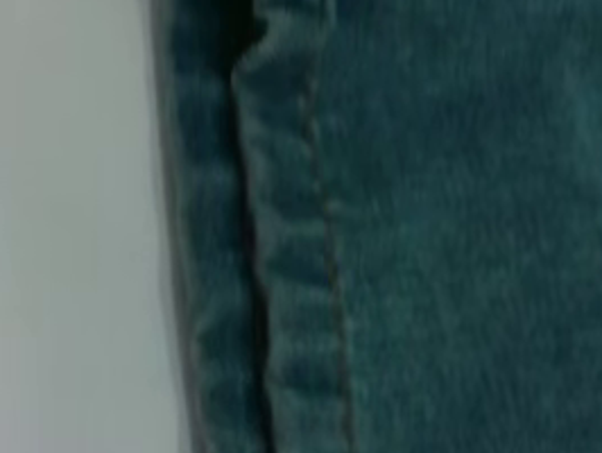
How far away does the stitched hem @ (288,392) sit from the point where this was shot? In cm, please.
21.1 centimeters
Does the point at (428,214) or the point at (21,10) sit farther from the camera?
the point at (428,214)
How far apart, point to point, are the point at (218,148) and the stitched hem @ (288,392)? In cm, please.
4.0 centimeters
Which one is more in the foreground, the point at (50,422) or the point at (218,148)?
the point at (50,422)
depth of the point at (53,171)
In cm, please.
19.7 centimeters
